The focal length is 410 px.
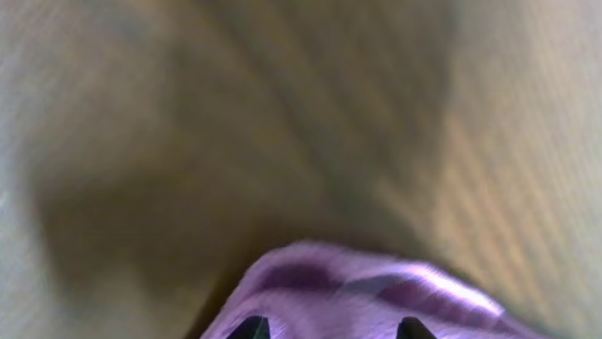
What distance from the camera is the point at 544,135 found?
0.601 feet

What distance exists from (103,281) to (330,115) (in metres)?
0.073

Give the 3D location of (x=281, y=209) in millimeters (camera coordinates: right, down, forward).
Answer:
(-5, 12, 120)

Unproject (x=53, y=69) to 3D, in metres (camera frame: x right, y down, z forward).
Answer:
(-0.048, -0.019, 0.084)

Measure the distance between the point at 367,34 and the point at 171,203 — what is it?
0.072m

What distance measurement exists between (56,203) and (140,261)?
0.076 feet

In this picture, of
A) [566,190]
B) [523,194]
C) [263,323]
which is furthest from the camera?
[566,190]

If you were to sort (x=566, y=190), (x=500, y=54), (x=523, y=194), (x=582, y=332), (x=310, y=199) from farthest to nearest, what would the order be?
1. (x=582, y=332)
2. (x=566, y=190)
3. (x=523, y=194)
4. (x=500, y=54)
5. (x=310, y=199)

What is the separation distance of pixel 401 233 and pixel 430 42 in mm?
68

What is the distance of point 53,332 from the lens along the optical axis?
3.78 inches

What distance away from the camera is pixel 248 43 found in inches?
4.05

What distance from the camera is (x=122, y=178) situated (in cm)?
9.6

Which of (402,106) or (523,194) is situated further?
(523,194)

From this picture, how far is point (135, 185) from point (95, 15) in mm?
36

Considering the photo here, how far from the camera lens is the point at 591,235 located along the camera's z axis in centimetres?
24.1

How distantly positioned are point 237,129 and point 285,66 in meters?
0.021

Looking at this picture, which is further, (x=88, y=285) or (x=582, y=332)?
(x=582, y=332)

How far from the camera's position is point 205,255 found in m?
0.111

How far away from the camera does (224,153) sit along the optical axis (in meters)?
0.107

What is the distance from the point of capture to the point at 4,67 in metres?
0.081

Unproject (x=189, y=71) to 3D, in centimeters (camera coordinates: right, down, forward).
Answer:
(-2.5, -2.2, 9.7)

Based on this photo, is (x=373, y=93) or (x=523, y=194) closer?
(x=373, y=93)

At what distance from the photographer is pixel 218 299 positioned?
0.116 meters
